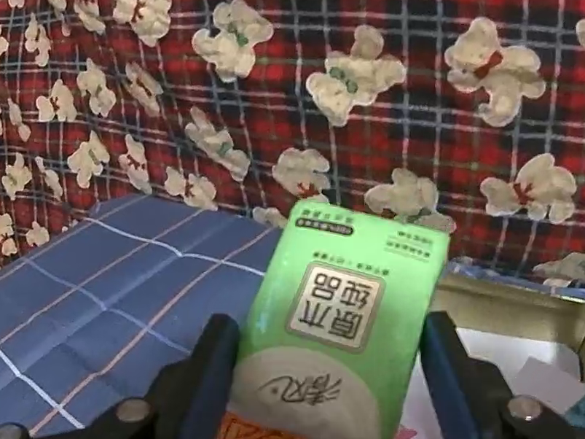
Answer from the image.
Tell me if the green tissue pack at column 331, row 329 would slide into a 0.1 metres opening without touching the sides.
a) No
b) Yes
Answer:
b)
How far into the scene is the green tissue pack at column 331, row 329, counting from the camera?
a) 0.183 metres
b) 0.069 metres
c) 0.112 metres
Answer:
c)
